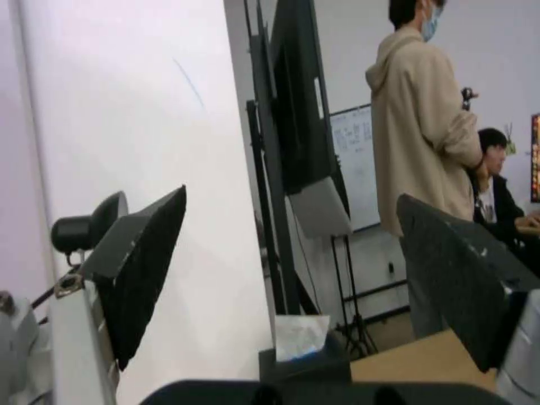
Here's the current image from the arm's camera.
In this picture, how far from the camera is the surface at [27, 126]?

approximately 0.691 m

How far from the camera would you say the surface at [443, 69] is?

approximately 1.067 m

Find the depth of the surface at [160, 64].

approximately 0.747 m

Is the surface at [337, 99] further back in the scene than the surface at [423, 350]?

yes

Estimate how far from the lens the surface at [204, 83] is.

approximately 0.753 m

